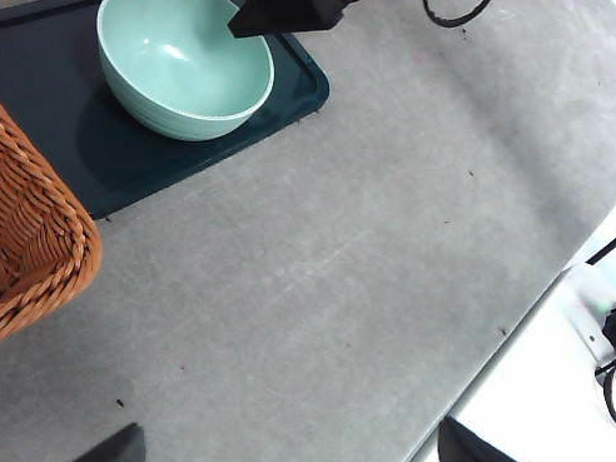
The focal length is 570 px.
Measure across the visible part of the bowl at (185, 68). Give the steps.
Real size ≈ 11.7 cm
Edge pixels: (103, 70), (274, 70)
Apparent size = 274 - 103 = 171 px
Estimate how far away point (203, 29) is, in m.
0.43
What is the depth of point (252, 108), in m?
0.39
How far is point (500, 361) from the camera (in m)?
0.47
